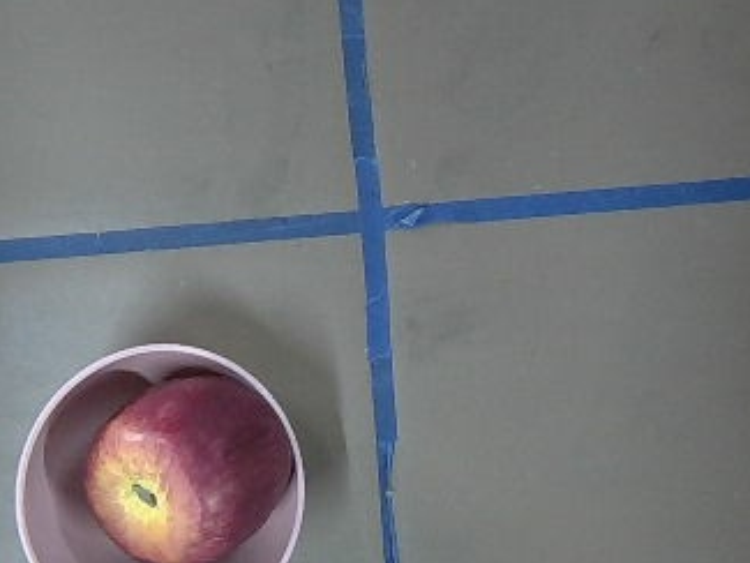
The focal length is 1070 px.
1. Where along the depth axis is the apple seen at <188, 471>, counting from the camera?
roughly 43 centimetres
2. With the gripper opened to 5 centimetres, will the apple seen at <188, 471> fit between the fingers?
no
